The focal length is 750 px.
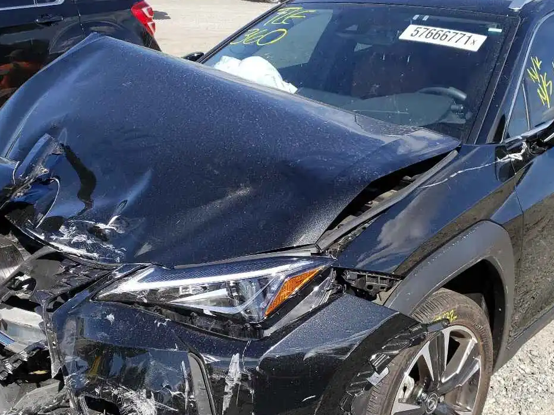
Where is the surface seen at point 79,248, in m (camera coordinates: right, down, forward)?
(-0.61, 0.13, 2.34)

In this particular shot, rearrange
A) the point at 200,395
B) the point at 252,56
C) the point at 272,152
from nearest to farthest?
the point at 200,395
the point at 272,152
the point at 252,56

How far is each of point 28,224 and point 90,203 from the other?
0.72 ft

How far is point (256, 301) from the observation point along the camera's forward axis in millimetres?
2016

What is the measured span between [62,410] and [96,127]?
1.09 metres

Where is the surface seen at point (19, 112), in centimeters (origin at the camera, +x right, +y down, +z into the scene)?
(-108, -40, 326)

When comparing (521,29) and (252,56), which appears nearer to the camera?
(521,29)

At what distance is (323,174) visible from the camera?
2.29m

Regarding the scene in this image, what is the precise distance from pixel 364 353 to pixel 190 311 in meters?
0.48

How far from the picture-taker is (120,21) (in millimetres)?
6732

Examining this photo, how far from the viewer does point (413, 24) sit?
3367 mm

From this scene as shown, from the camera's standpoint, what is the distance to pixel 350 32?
3.51m

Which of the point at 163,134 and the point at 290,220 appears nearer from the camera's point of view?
the point at 290,220

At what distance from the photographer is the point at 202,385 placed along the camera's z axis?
1929mm

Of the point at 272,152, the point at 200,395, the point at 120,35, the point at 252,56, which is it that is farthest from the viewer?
the point at 120,35

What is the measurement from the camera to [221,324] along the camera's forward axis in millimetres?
1995

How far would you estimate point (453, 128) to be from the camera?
2895mm

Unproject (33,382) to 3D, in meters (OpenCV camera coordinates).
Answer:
(-0.79, 0.57, 2.46)

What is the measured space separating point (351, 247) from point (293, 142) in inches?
18.2

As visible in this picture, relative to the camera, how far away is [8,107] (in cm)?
337

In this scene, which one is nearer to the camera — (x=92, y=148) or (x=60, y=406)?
(x=60, y=406)

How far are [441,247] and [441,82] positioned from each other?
37.7 inches

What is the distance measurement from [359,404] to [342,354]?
0.27 meters
